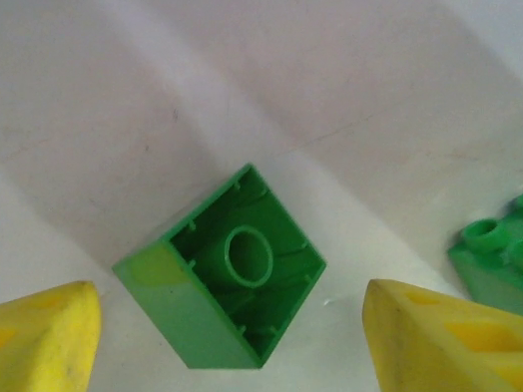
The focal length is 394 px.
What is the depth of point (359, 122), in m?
0.103
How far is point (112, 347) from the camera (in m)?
0.106
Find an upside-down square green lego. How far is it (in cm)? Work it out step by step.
Pixel: (224, 265)
Opposite edges: (182, 218), (279, 341)
Size in the image = sqrt((279 - 182)**2 + (341 - 218)**2) = 157 px
Real size ~ 3.1 cm
Depth = focal length * real size / size in the image = 394 * 3.1 / 157 = 7.8 cm
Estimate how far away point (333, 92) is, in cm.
10.3
